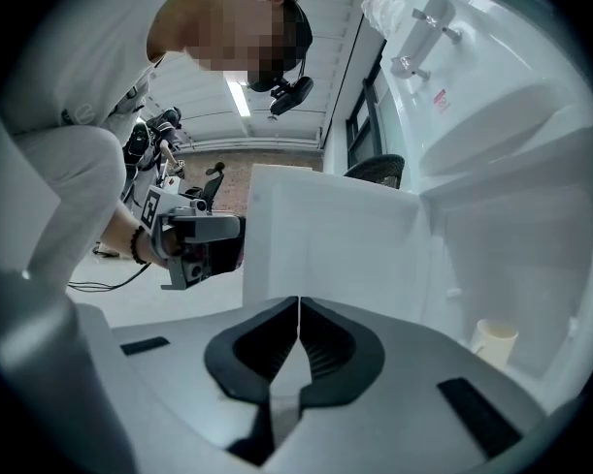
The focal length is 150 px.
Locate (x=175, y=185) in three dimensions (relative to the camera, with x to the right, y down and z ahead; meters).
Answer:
(-2.862, -1.149, 2.732)

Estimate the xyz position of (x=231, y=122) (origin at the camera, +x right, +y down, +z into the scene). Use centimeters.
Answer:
(-155.9, -264.7, 267.1)

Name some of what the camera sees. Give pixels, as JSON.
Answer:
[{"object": "tall white plastic water dispenser", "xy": [495, 130]}, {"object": "small pale cup", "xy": [493, 340]}]

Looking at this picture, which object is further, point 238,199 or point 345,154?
point 238,199

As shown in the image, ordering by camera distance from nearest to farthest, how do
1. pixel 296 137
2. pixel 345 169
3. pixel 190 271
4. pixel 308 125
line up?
1. pixel 190 271
2. pixel 345 169
3. pixel 308 125
4. pixel 296 137

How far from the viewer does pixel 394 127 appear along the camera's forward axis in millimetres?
1036

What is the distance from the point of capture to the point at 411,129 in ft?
0.601

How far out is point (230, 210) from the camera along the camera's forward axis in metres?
3.357

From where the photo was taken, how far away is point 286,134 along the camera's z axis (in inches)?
125.30

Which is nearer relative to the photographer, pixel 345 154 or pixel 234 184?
pixel 345 154

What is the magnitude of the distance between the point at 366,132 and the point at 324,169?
60.43 inches

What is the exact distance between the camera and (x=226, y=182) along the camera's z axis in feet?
10.998

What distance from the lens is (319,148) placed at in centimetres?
322.8

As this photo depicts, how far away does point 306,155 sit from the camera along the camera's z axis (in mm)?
3380

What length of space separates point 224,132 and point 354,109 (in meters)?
3.142

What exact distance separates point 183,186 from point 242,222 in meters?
4.050

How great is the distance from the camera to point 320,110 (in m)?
2.338

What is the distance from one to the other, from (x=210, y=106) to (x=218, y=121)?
50.6 cm
